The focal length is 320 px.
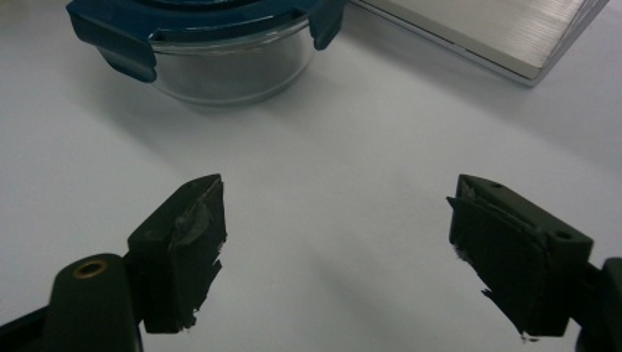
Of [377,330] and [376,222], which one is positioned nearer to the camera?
[377,330]

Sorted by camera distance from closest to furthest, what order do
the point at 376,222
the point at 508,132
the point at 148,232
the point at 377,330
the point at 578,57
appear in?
the point at 148,232
the point at 377,330
the point at 376,222
the point at 508,132
the point at 578,57

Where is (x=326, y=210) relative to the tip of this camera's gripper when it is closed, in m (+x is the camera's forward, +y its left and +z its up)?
(0.061, 0.000, -0.012)

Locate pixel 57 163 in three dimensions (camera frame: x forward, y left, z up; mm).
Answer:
(182, 145, 7)

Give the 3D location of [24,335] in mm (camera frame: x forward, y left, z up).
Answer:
(58, 52, -29)

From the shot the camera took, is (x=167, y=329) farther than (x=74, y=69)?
No

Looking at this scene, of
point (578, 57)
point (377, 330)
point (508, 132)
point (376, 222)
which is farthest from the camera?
point (578, 57)

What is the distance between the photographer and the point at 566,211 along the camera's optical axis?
178mm

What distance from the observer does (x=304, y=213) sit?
17.2 cm

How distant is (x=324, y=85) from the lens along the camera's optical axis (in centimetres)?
22.2

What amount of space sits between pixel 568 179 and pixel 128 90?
285 mm

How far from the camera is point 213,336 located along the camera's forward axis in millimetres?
139

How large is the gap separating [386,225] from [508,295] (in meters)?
0.095

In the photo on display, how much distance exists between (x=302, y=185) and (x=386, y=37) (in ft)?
0.493

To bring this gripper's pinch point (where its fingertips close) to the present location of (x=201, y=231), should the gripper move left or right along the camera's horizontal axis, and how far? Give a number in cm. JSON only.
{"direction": "left", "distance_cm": 3.6}

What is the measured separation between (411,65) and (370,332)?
185mm

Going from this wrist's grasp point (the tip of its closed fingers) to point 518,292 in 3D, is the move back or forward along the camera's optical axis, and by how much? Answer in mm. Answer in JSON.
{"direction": "back", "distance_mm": 41}

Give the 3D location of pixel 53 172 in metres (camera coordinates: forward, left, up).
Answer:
(0.178, 0.145, 0.002)

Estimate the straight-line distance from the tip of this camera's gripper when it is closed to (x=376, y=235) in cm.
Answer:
6.5

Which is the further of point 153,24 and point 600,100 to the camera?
point 600,100

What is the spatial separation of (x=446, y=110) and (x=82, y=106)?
239 millimetres

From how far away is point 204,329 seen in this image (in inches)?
5.53

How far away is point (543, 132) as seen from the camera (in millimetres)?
206

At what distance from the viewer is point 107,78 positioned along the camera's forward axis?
0.218 meters

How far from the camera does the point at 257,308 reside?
0.479ft

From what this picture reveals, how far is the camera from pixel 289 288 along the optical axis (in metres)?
0.151
